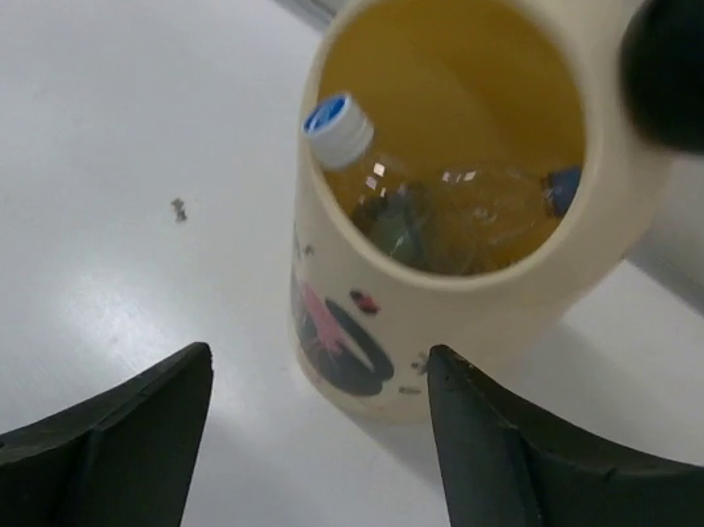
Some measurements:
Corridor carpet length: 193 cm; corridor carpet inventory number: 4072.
What's the distance from the claw tips to the blue cap near column 338, row 131 (m)? Return JSON.
Answer:
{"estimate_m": 0.132}
What is the distance that the fingertips are from the bin near column 458, row 295 (m)? Return JSON.
Answer:
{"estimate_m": 0.103}
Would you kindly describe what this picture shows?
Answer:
The picture shows a cream-coloured, decorated bin with clear plastic bottles inside it, viewed from above on a light surface with two dark gripper fingers at the lower edge.
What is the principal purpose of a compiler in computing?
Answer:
A compiler translates source code written in a programming language into another form, typically machine code, that a computer can execute.
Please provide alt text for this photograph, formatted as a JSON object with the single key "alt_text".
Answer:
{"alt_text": "A cream-coloured container holding plastic bottles stands on a pale surface, with two dark gripper fingers in the foreground."}
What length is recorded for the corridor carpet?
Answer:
193 cm
